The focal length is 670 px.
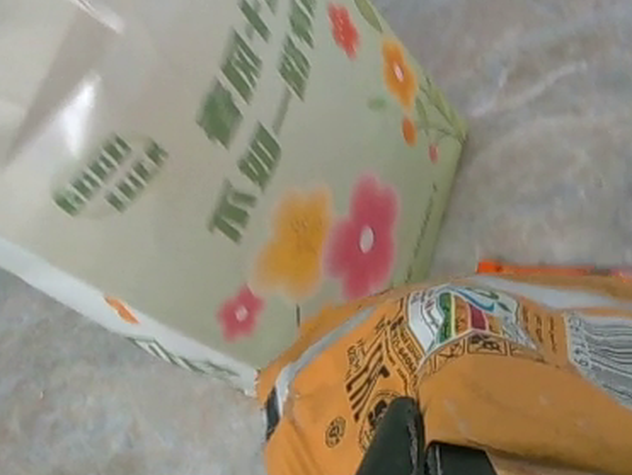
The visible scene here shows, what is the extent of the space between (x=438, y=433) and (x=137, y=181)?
0.559 feet

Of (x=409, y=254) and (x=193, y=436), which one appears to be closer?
(x=409, y=254)

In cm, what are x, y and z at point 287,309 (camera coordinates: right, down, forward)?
(-1.2, 3.1, 30.1)

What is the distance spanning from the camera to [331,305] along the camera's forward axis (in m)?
0.33

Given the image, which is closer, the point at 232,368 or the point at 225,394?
the point at 232,368

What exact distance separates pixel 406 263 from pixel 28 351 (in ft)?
1.27

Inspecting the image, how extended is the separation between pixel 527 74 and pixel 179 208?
30.3cm

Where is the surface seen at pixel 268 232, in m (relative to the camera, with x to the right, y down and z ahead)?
(-0.019, -0.002, 0.282)

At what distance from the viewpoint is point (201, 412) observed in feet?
1.56

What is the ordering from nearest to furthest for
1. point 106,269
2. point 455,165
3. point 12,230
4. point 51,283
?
point 12,230, point 106,269, point 51,283, point 455,165

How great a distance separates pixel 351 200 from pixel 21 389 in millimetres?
402

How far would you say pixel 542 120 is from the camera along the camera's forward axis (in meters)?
0.42

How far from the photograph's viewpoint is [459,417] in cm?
7.9

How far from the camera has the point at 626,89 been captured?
0.40 meters

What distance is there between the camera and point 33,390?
1.937 feet

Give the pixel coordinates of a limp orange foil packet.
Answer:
[626,409]

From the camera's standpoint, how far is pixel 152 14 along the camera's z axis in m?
0.23

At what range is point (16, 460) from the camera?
0.56 metres
